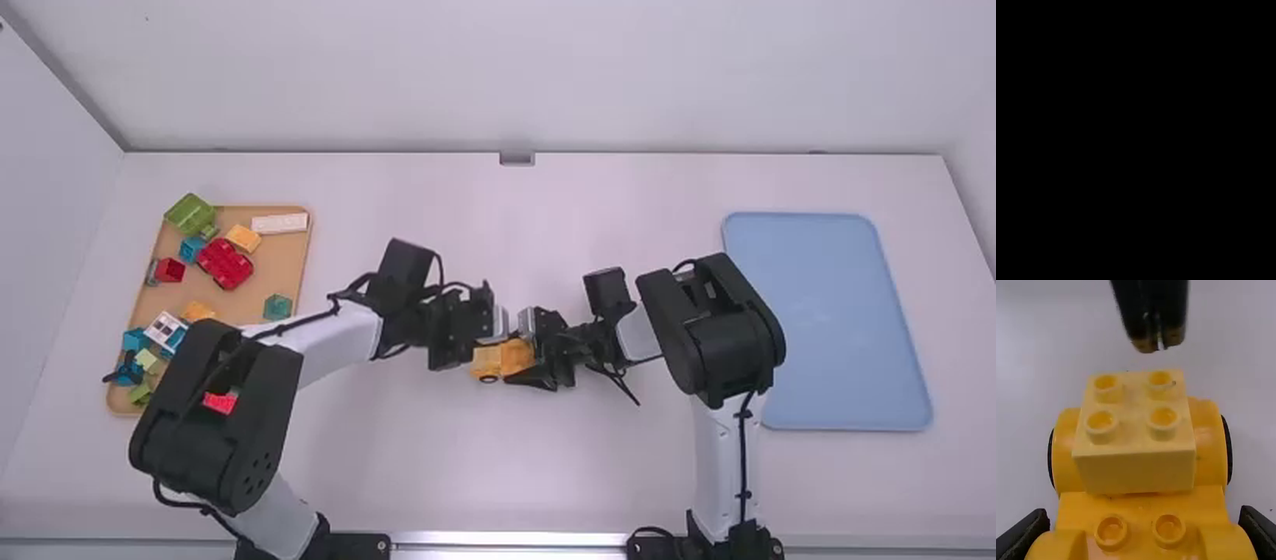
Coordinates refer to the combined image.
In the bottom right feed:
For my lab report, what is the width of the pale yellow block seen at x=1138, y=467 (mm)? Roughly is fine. 33
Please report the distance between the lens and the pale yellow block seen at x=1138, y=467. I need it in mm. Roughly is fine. 82
